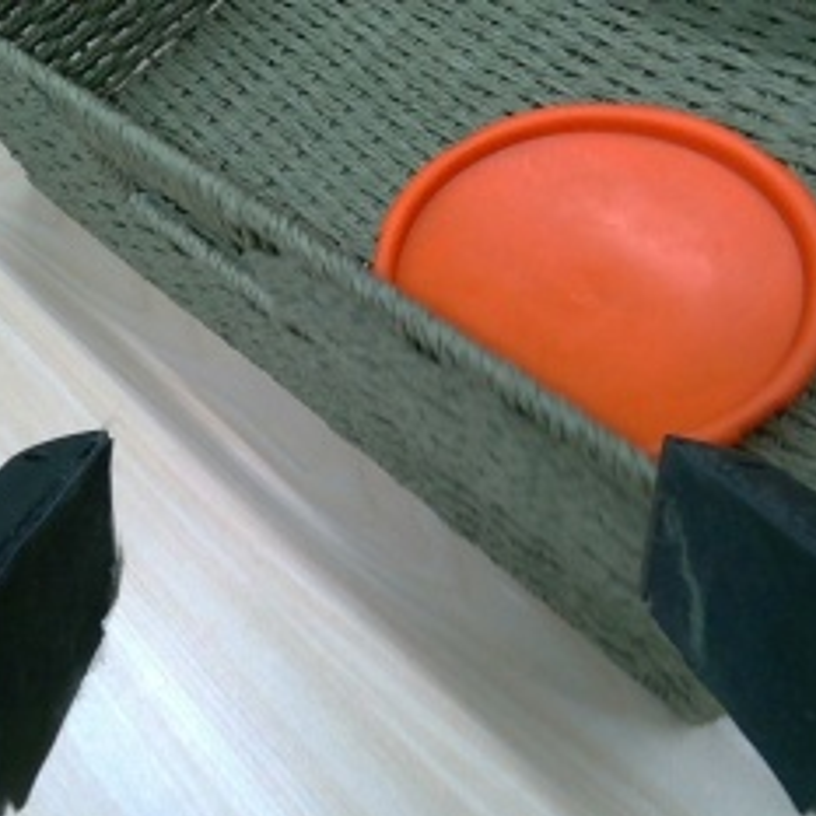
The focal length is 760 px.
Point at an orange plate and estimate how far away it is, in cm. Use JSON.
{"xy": [607, 236], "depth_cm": 27.2}
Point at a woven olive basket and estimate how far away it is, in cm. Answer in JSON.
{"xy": [225, 127], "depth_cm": 36.9}
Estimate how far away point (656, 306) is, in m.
0.257
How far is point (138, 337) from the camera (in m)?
0.331
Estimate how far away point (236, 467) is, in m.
0.290
